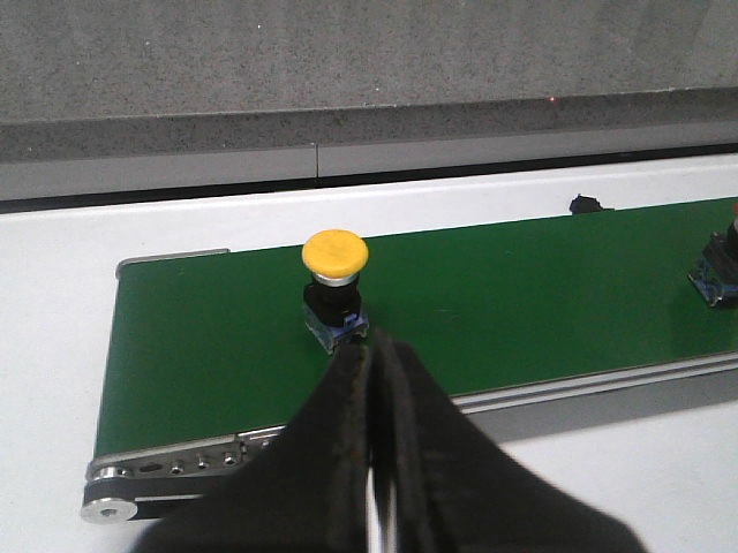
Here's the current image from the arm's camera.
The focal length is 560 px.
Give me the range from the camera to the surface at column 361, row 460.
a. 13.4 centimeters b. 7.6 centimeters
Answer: b
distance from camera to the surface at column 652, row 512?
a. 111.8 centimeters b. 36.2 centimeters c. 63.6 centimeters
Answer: b
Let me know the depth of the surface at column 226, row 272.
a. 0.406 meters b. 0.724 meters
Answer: a
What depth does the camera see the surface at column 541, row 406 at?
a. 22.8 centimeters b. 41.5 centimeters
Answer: b
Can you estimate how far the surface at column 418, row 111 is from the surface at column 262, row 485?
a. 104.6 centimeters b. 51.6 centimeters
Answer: b
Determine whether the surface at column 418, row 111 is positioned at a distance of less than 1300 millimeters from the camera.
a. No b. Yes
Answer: b
